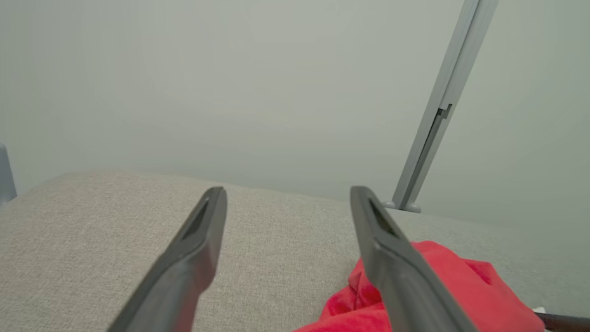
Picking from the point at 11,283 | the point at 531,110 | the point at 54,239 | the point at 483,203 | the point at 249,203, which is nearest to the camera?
the point at 11,283

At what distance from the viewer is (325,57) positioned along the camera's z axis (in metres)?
0.640

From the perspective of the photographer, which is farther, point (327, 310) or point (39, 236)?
point (39, 236)

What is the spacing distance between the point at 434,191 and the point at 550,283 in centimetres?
43.7

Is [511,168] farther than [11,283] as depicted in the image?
Yes

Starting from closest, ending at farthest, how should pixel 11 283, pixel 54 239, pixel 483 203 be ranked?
pixel 11 283, pixel 54 239, pixel 483 203

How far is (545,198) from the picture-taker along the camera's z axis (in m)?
0.784

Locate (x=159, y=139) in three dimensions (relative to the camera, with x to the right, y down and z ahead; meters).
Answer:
(-0.302, -0.059, 0.698)

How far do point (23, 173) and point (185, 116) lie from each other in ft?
1.422

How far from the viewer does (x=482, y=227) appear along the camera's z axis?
0.477m

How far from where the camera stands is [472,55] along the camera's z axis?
65.1 cm

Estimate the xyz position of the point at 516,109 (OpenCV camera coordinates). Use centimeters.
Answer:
(49.7, -12.8, 69.5)

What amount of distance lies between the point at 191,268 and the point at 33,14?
77.3 cm

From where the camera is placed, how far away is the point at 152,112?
2.211 feet

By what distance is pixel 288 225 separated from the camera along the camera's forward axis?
376 millimetres

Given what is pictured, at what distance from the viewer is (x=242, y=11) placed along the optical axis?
0.602m

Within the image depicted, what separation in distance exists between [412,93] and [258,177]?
391 mm

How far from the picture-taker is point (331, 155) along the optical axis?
72.7 cm

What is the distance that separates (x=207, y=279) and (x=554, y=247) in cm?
56.5

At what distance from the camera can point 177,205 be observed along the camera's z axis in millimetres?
379

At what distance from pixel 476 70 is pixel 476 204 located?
338 mm

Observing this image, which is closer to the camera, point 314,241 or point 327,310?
point 327,310

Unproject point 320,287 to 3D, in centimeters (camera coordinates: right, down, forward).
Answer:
(2.3, 11.2, 28.6)
